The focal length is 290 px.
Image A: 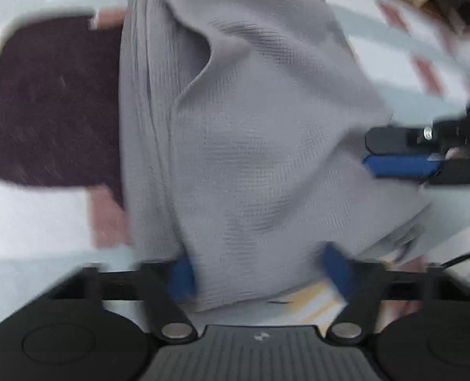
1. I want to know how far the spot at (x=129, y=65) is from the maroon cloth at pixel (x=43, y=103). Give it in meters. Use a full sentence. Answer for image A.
The distance separating the spot at (x=129, y=65) and the maroon cloth at pixel (x=43, y=103) is roughly 0.067m.
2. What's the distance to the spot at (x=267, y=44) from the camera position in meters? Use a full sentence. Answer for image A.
The camera is separated from the spot at (x=267, y=44) by 0.164m.
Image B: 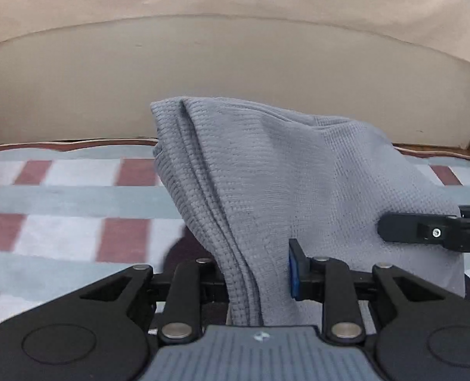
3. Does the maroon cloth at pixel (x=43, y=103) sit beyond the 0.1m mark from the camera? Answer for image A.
yes
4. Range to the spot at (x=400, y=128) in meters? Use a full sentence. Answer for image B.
The spot at (x=400, y=128) is at a depth of 0.516m.
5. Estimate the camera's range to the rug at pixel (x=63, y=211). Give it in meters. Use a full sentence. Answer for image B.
The rug at pixel (x=63, y=211) has a depth from the camera of 0.374m.
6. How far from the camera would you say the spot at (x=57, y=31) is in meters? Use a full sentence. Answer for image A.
The estimated depth of the spot at (x=57, y=31) from the camera is 0.169m.
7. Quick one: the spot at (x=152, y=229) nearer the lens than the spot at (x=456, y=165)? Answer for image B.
yes
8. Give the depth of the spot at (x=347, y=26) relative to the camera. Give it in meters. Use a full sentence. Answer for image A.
The spot at (x=347, y=26) appears at a camera distance of 0.269m.
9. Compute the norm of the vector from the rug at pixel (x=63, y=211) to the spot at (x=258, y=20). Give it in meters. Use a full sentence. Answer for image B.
The segment joining the rug at pixel (x=63, y=211) and the spot at (x=258, y=20) has a length of 0.408m.
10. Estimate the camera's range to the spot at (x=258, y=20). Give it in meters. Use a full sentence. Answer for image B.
The photo places the spot at (x=258, y=20) at a depth of 0.373m.
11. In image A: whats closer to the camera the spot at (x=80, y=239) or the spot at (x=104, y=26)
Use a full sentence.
Of the two, the spot at (x=80, y=239) and the spot at (x=104, y=26), the one nearest the camera is the spot at (x=80, y=239).
